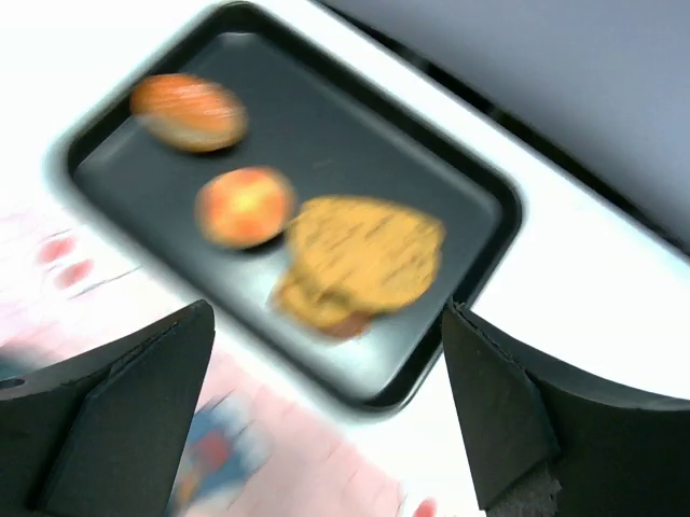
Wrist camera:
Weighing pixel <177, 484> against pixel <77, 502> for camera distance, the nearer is pixel <77, 502>.
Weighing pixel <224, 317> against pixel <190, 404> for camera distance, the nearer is pixel <190, 404>.
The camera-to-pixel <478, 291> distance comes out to 0.342 meters.
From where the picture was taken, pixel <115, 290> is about 0.330 meters away.
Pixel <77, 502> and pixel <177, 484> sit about 0.259 meters from each other.
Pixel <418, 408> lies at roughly 0.323 meters from the camera.
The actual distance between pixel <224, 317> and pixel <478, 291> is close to 0.204 meters.
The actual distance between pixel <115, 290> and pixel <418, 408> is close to 0.254 meters.
